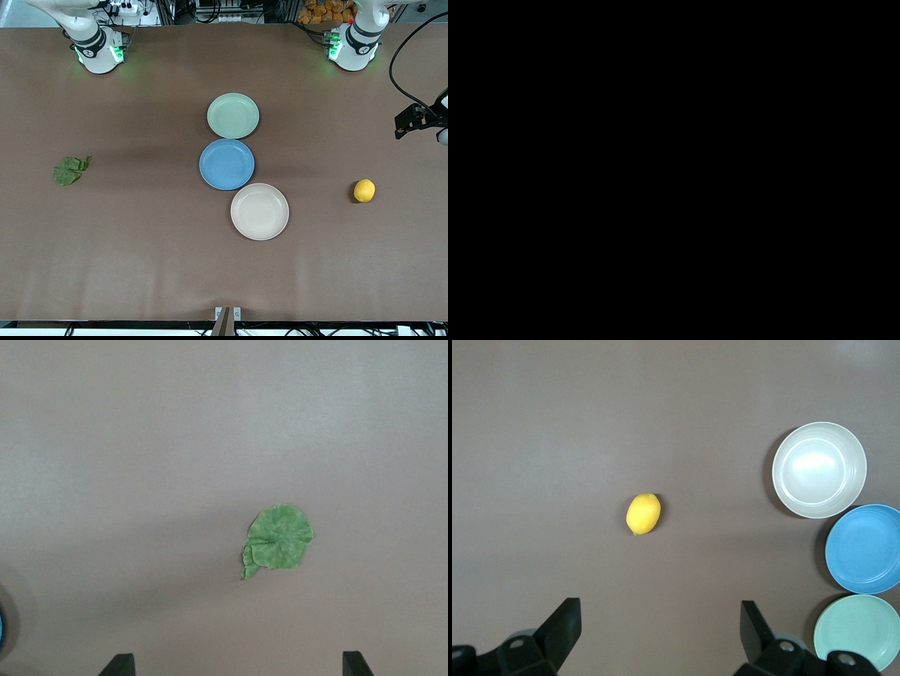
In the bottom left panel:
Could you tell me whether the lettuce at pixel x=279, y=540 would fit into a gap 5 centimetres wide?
No
